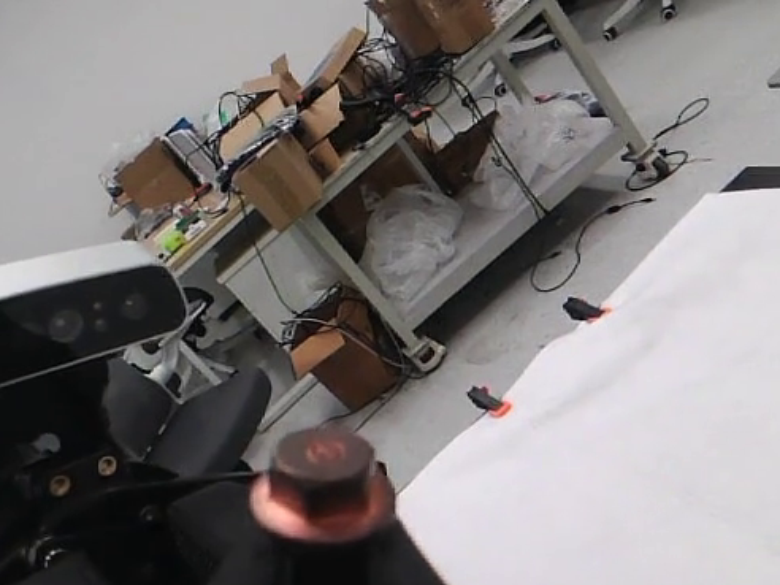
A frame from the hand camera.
Taking depth into account, the white cloth at column 615, row 523 and the cardboard box at column 281, row 183 are 2.0 meters apart.
Along the camera's viewing axis, the white cloth at column 615, row 523 is 0.5 meters out.
The camera is separated from the cardboard box at column 281, row 183 by 2.3 meters.
The width across the cardboard box at column 281, row 183 works out to 0.2 meters.
